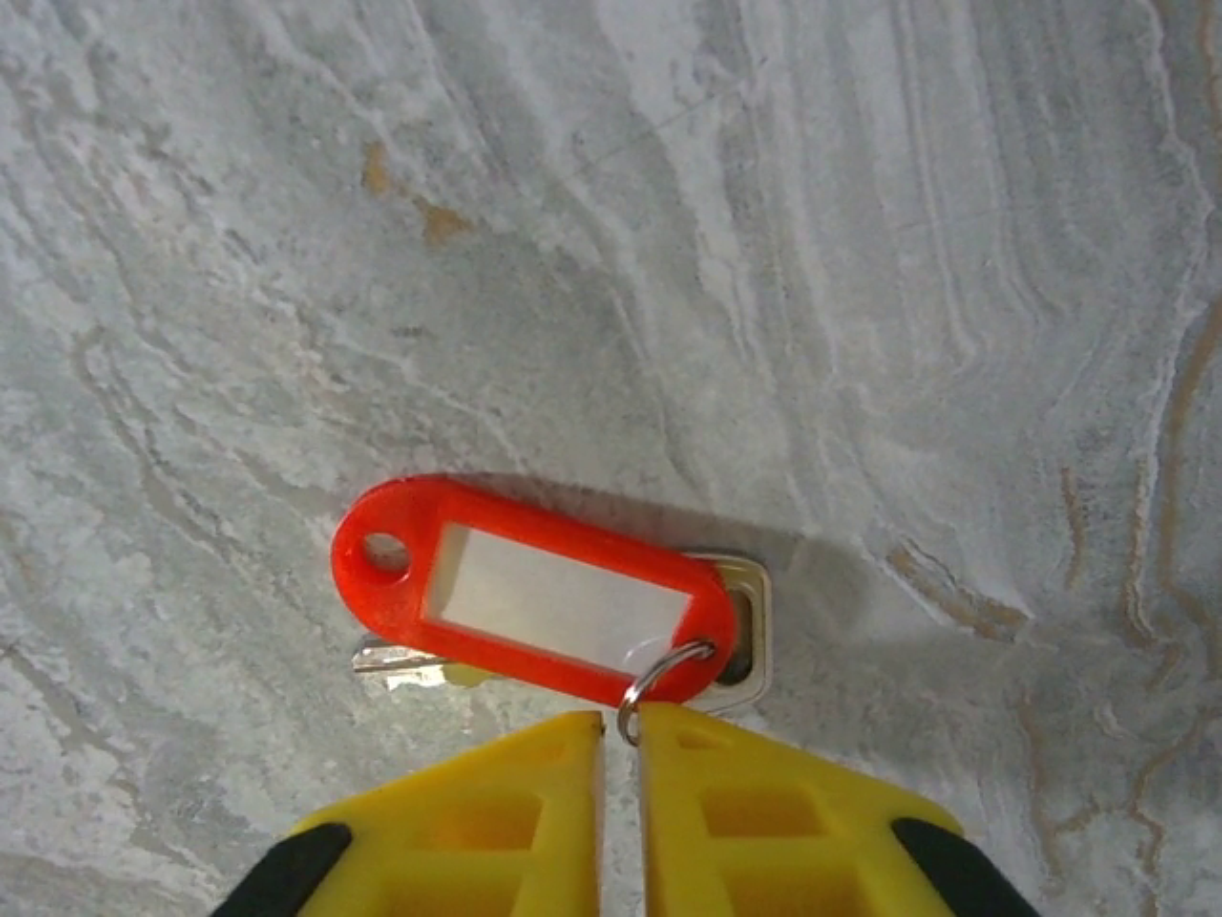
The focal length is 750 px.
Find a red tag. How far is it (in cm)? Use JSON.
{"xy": [506, 587], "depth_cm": 8.9}
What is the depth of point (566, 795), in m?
0.069
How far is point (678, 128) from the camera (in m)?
0.071
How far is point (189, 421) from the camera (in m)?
0.080
